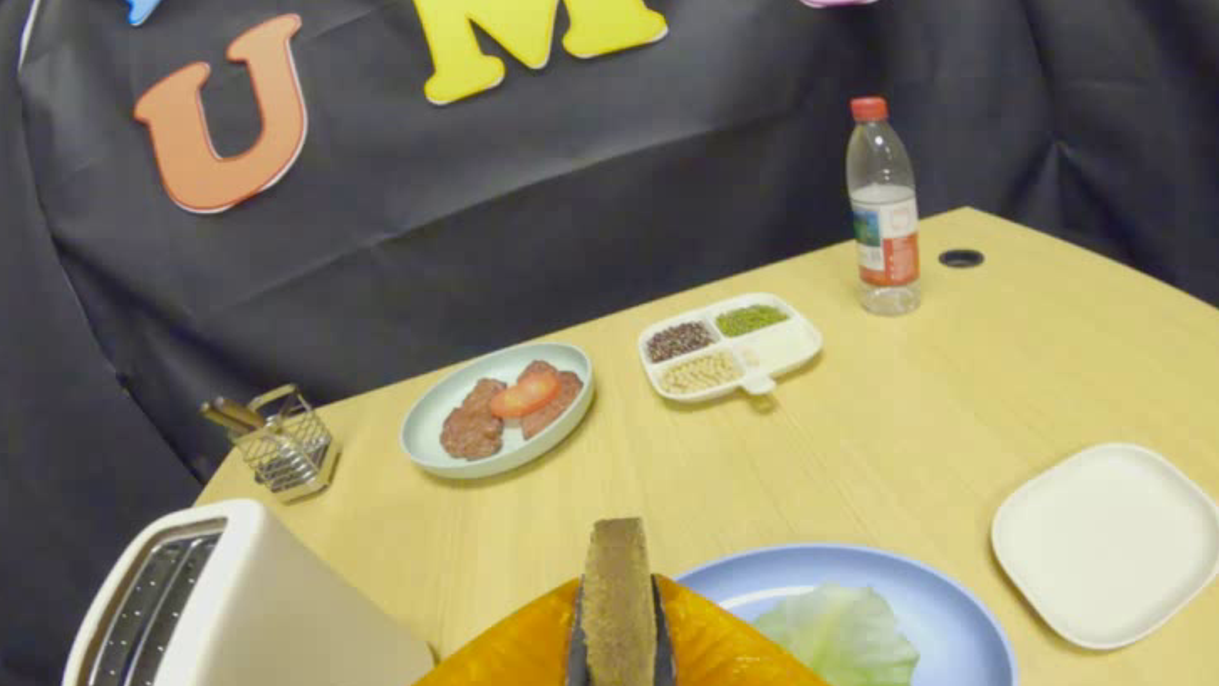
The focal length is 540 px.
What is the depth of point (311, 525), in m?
0.415
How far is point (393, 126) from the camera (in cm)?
63.6
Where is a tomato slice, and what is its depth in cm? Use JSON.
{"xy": [523, 391], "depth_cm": 52.3}
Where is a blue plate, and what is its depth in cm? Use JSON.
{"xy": [954, 643], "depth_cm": 18.1}
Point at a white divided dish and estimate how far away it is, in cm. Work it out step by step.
Pixel: (790, 346)
Edges: (647, 376), (814, 325)
Size in the image = sqrt((814 - 647)**2 + (376 - 325)**2) = 175 px
Physical size ~ 17.3 cm
Depth = focal length * physical size / size in the image = 540 * 17.3 / 175 = 53.4 cm
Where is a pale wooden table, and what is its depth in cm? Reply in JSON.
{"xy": [896, 450], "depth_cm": 34.3}
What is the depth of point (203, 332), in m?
0.658
